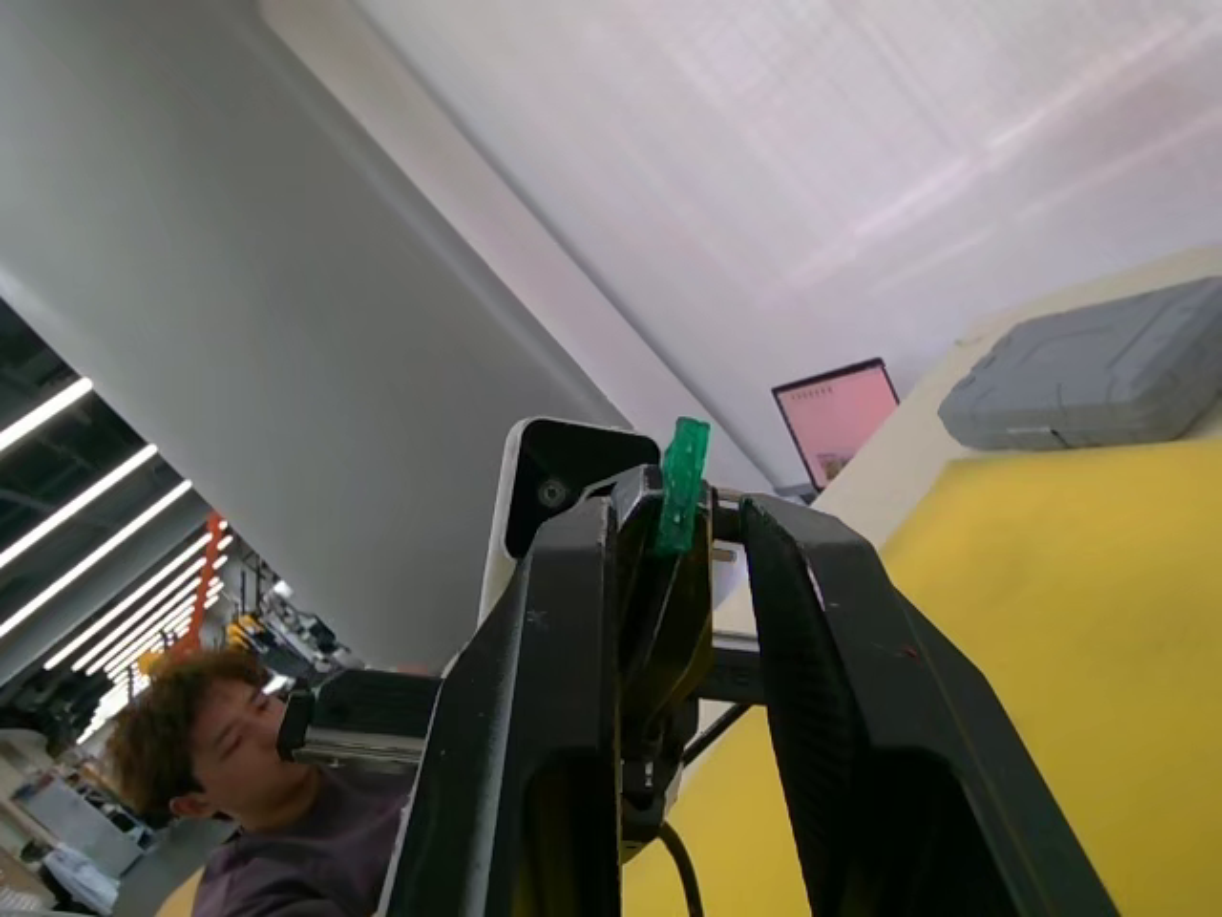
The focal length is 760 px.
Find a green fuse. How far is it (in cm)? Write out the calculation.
Position in the image: (690, 447)
Edges: (668, 555), (690, 419)
Apparent size = √((690 - 668)² + (555 - 419)²) = 138 px
Real size ≈ 1.8 cm
Depth = focal length × real size / apparent size = 760 × 1.8 / 138 = 9.9 cm
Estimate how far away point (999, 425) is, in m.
0.561
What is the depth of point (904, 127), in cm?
83.3
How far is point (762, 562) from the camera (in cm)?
9.0
